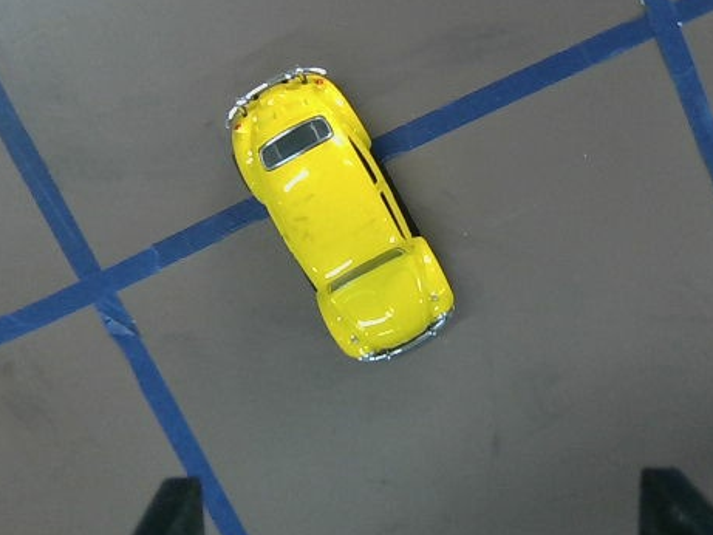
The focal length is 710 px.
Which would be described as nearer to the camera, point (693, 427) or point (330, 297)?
point (330, 297)

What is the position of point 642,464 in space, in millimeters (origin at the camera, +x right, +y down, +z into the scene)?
(111, 76, 280)

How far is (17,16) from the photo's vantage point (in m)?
0.24

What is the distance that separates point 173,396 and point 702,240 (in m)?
0.20

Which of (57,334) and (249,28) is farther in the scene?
(57,334)

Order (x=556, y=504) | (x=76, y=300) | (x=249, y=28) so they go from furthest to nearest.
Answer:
(x=556, y=504) → (x=76, y=300) → (x=249, y=28)

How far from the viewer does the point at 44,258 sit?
10.15 inches

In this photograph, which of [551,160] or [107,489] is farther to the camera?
[107,489]

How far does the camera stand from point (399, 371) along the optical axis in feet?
0.89

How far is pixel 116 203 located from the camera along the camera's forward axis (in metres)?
0.25

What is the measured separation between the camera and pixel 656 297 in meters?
0.27

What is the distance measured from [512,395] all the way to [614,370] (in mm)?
40

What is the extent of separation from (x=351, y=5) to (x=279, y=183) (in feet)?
0.22

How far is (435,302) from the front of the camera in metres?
0.25

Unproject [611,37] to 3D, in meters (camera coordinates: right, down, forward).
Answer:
(0.089, -0.080, 0.243)

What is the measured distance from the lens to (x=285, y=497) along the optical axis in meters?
0.28

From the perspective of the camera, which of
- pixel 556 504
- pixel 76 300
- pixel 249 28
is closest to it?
pixel 249 28

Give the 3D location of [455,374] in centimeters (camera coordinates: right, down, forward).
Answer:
(3.7, 4.0, 27.0)

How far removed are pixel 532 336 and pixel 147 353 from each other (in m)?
0.14

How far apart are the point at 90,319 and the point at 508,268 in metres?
0.15

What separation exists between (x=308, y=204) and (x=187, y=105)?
0.06 meters

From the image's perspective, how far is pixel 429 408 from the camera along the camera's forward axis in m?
0.27

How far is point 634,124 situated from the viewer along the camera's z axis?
25.0 cm
